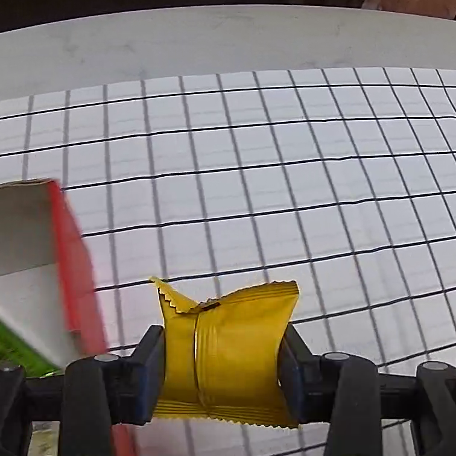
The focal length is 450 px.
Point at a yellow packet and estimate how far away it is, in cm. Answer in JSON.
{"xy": [220, 342], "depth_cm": 13.8}
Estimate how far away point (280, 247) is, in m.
0.36
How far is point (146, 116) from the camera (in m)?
0.41
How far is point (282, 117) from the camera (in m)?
0.43
